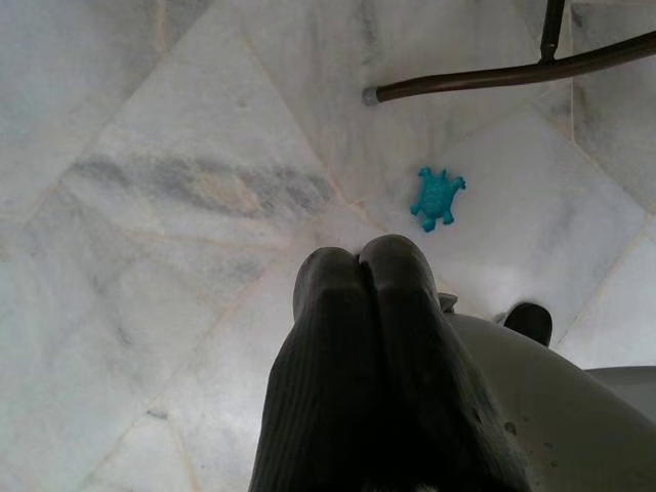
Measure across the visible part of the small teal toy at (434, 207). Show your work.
Physical size: about 9.8 cm
Edge pixels: (429, 231), (444, 169)
Size in the image = sqrt((444 - 429)^2 + (231 - 169)^2) = 64 px
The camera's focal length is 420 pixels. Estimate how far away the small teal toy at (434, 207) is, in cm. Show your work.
Depth = focal length * physical size / size in the image = 420 * 9.8 / 64 = 64.3 cm
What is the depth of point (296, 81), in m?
0.65
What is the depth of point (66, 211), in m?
0.66
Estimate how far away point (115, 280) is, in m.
0.65
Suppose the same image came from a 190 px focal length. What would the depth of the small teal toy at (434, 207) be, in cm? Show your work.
Depth = focal length * physical size / size in the image = 190 * 9.8 / 64 = 29.1 cm
